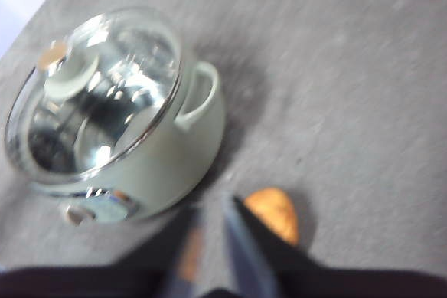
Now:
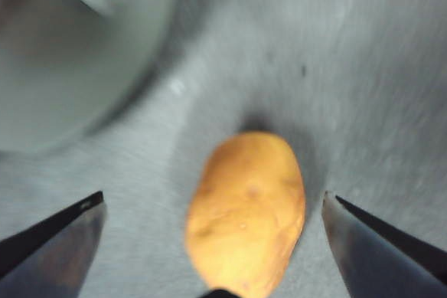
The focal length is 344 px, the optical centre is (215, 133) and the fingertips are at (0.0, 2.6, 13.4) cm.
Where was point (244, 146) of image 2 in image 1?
[257, 192]
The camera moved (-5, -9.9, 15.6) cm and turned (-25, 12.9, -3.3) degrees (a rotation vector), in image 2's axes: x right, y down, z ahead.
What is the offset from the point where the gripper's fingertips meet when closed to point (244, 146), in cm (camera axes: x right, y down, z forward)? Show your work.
Same point in image 1: (257, 192)
Lens distortion: small
With the camera's turn undone = (257, 192) rotated by (25, -12.9, 3.3) degrees = (179, 39)
Disparity in y = 39 − 146 = -107 px
Pixels from centre = 39 − 133 = -94 px
Depth = (focal length × move down − pixels from centre × move ahead) ÷ disparity = (344 × (-9.9) − (-94) × 15.6) ÷ (-107) = (-3405.6 − (-1466.4)) ÷ (-107) = -1939.2 ÷ (-107) = 18.1 cm
Right of the camera = (x − centre x) × depth ÷ focal length = (244 − 215) × 18.1 ÷ 344 = 1.5 cm
Down from the camera = (y − centre y) × depth ÷ focal length = (146 − 133) × 18.1 ÷ 344 = 0.7 cm
Offset = (right, down, depth) − fingertips = (1.5, 0.7, 18.1) − (0.0, 2.6, 13.4) = (1.5, -1.9, 4.7) cm
If I closed now, would that point be between the fingertips? no
